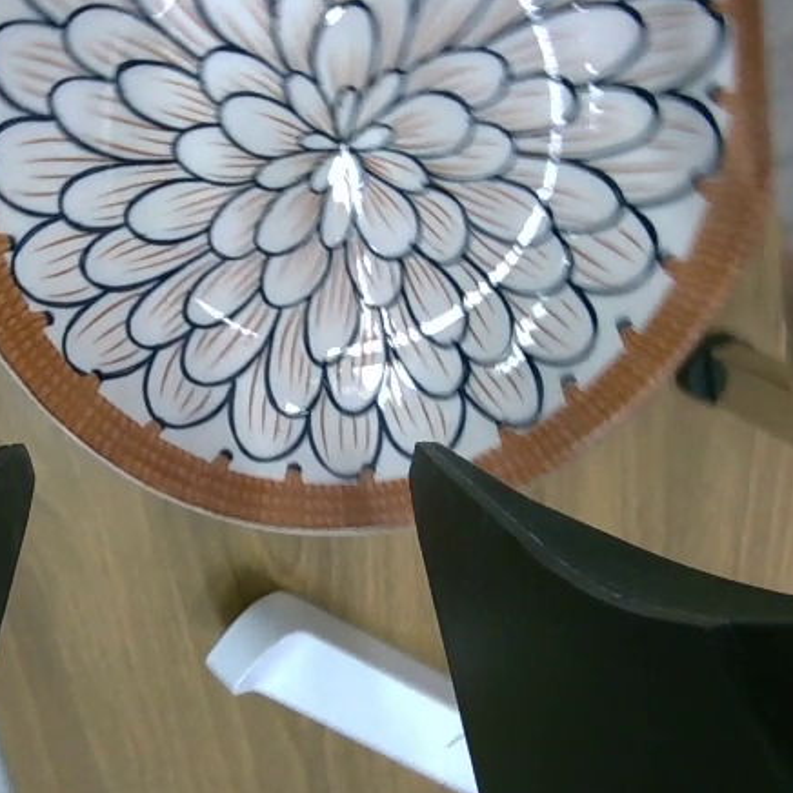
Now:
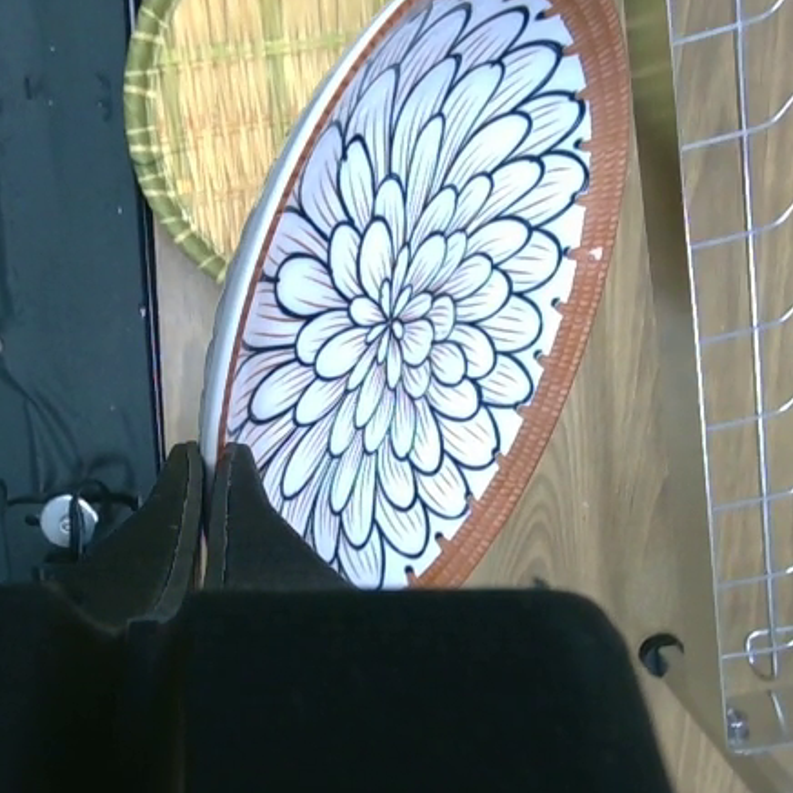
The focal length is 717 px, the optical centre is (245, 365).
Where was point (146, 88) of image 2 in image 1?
out of view
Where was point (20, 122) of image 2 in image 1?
out of view
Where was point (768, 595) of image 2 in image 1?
out of view
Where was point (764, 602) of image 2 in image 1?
out of view
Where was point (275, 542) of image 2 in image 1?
on the gripper
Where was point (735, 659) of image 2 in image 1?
out of view
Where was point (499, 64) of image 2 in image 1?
out of view
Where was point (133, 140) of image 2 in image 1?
out of view
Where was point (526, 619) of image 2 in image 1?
on the gripper
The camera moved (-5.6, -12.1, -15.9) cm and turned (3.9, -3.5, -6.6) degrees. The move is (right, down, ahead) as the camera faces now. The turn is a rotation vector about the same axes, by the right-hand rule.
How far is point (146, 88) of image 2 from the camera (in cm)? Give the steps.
Same point in image 1: out of view, so can't triangulate
Estimated depth ≈ 29.5 cm
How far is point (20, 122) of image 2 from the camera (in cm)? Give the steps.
Same point in image 1: out of view, so can't triangulate
Estimated depth ≈ 32.0 cm
